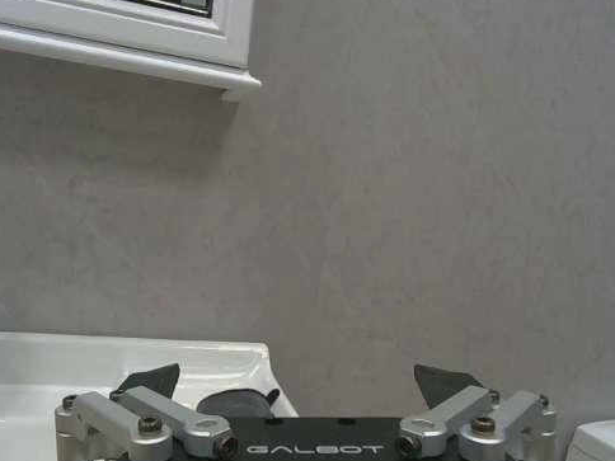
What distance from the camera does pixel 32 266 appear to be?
67.0 cm

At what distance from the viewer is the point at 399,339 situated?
88.5 centimetres

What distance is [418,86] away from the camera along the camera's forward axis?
838mm

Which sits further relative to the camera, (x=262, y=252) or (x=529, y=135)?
(x=529, y=135)

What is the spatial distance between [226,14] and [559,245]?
73.9 cm

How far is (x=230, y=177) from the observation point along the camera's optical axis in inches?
29.57

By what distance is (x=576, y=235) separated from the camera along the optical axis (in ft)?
3.227

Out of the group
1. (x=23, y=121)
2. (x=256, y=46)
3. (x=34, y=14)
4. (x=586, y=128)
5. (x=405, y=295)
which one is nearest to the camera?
(x=34, y=14)

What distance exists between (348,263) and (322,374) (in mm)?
196

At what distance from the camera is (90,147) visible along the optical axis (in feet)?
2.232

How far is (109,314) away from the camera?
2.340 ft

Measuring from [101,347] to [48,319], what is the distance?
86 mm

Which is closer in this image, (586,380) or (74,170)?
(74,170)

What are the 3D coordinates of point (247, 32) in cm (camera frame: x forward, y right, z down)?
(62.7, -7.5, -24.6)

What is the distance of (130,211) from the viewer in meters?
0.707

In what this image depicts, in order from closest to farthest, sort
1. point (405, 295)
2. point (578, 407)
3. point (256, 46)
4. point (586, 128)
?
point (256, 46) < point (405, 295) < point (586, 128) < point (578, 407)

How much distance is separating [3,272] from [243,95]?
1.355 ft

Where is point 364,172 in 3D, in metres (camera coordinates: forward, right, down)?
(0.824, 0.091, -0.094)

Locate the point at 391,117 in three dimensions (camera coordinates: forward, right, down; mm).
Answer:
(829, 136, -182)

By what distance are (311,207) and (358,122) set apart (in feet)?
0.508

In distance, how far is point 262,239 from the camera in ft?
2.555

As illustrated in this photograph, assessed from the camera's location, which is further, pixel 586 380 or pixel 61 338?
pixel 586 380

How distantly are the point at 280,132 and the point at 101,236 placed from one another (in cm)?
30.8
